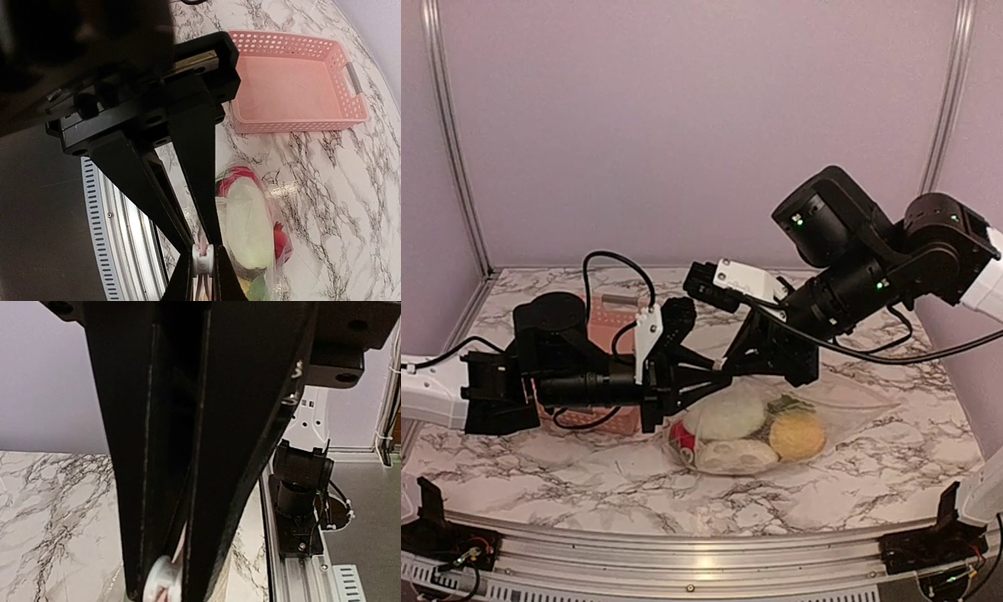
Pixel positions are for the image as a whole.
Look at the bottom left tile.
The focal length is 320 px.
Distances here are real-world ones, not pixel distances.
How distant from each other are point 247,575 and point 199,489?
40.5cm

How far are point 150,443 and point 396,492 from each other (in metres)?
0.65

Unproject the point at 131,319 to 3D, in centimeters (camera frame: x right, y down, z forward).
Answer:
(-1.4, -2.7, 6.1)

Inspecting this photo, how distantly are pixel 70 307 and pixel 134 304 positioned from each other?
1.25 inches

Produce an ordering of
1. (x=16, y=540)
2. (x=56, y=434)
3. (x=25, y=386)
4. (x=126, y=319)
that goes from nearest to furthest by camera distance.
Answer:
(x=126, y=319) → (x=16, y=540) → (x=25, y=386) → (x=56, y=434)

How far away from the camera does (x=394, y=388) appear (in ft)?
1.96

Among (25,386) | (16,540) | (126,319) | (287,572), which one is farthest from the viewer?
(25,386)

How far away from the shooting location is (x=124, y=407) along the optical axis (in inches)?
2.59

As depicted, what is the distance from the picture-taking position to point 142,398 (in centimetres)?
6.4

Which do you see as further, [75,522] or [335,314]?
[75,522]

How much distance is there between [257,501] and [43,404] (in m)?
0.52

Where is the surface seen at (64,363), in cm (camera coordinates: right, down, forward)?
(-29.3, -19.1, 63.7)

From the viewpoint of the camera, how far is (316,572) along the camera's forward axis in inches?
16.63

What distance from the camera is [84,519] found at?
0.53 meters

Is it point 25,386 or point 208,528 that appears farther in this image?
point 25,386

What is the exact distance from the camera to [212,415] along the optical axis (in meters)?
0.06

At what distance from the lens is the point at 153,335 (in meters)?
0.06

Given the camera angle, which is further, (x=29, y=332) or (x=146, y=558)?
(x=29, y=332)

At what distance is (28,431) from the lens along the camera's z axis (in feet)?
2.40

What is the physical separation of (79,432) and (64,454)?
0.06 m

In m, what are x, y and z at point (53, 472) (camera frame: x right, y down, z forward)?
(-0.316, 0.047, 0.643)

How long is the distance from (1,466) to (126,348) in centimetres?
75.0

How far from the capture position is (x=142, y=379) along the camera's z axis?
0.06 metres
